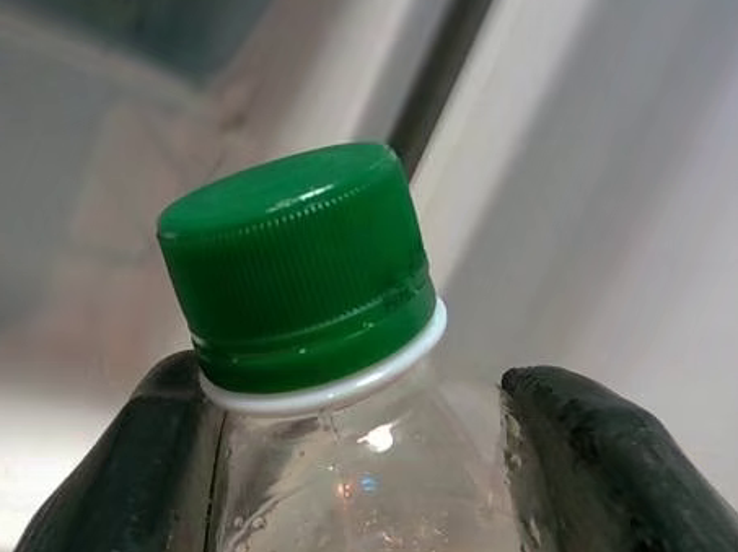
Question: Depth to the green cap located at (294, 254), please. Measure in meters. Number only.
Answer: 0.065

Question: What width must the gripper clear to close on the green cap located at (294, 254)? Measure in meters. Number only.
Answer: 0.028

